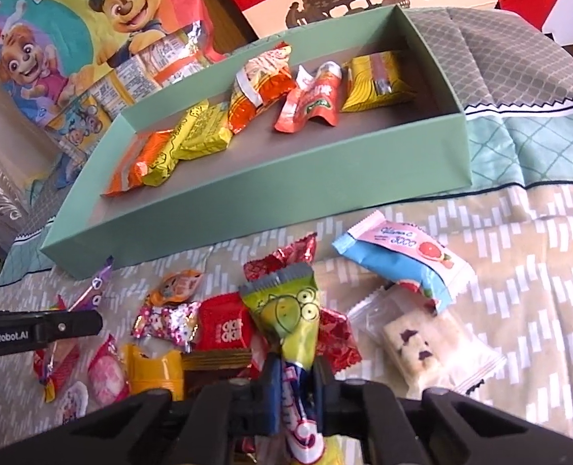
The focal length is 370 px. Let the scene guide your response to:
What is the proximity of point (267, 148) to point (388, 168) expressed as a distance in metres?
0.147

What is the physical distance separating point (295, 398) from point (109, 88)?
498 mm

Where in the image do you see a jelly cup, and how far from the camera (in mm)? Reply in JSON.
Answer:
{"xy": [176, 288], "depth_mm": 265}

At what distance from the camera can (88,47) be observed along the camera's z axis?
44.4 centimetres

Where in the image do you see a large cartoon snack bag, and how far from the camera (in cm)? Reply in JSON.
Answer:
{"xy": [80, 14], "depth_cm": 41.8}

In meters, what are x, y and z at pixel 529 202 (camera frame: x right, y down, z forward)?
(0.153, -0.023, 0.205)

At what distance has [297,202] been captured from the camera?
0.257 meters

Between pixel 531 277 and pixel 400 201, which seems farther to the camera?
pixel 400 201

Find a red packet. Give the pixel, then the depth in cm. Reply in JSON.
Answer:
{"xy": [227, 329], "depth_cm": 22.2}

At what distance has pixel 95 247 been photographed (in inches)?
12.21

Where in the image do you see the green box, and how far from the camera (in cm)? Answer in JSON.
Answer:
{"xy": [283, 181], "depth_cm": 24.2}

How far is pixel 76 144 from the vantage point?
516 mm

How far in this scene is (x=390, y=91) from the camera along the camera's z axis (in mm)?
303

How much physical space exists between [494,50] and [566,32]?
0.352m

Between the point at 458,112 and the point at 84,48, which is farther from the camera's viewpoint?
the point at 84,48

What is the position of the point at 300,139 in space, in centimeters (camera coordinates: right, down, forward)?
(1.3, -8.3, 33.3)

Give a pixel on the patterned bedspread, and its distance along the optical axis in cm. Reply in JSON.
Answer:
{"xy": [562, 319], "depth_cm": 15.5}

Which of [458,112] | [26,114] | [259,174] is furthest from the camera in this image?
[26,114]

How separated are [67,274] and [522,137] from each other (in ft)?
1.501

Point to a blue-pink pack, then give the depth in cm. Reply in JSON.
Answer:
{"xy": [410, 253], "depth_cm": 19.0}

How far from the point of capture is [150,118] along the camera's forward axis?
478mm

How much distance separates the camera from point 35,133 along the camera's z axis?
633mm

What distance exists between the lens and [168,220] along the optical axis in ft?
0.915
